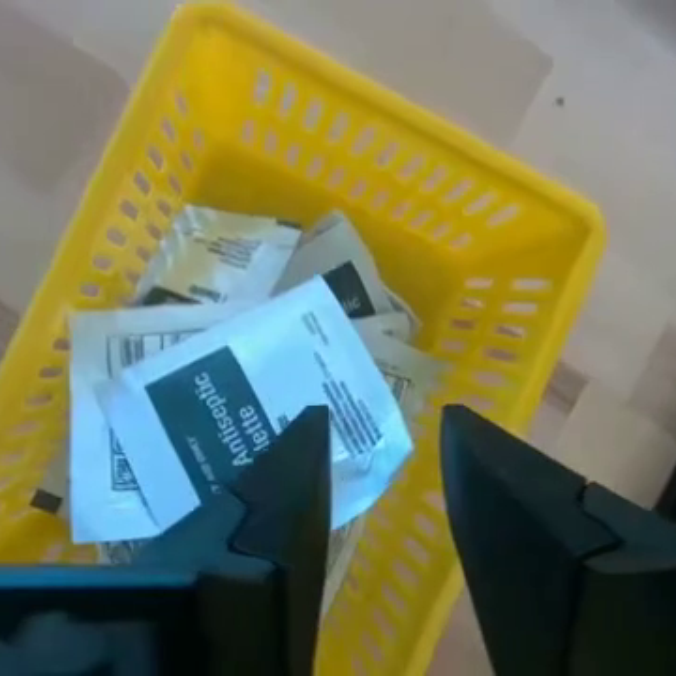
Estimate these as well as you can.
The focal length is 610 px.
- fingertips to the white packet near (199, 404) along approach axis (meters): 0.023
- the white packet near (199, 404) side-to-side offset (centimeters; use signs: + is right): -4.1
